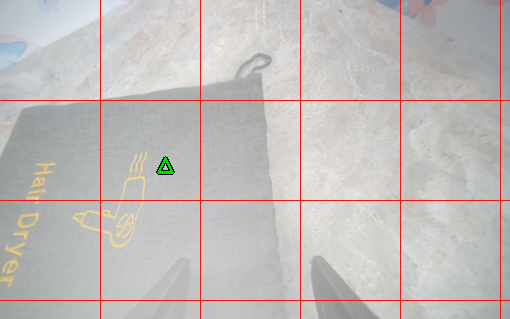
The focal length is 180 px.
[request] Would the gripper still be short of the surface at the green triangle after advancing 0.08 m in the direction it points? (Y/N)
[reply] N
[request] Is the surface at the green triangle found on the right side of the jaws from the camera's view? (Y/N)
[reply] N
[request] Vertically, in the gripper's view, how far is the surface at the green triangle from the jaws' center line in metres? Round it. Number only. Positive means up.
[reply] 0.02
